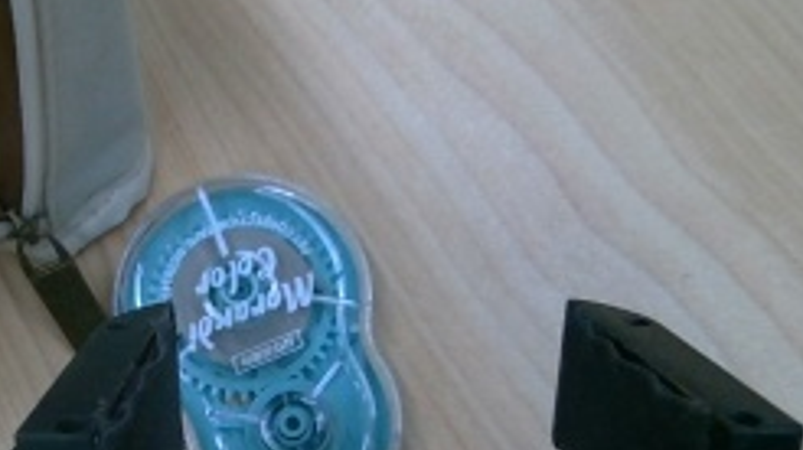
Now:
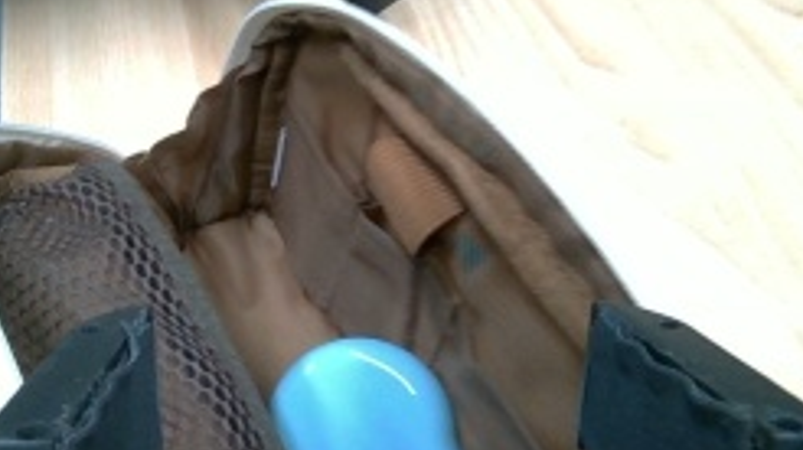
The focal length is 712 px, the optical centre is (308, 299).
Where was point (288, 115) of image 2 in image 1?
out of view
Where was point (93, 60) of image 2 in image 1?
out of view
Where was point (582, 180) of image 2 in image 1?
out of view
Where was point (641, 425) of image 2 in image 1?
on the gripper
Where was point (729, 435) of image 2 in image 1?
on the gripper
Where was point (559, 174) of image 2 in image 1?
out of view
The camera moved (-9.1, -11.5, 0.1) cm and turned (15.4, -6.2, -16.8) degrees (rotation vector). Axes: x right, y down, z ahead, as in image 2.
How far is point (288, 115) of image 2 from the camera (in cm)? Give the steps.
In image 1: out of view, so can't triangulate
Estimated depth ≈ 20.8 cm
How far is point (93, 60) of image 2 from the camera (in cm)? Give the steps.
In image 1: out of view, so can't triangulate
Estimated depth ≈ 30.7 cm
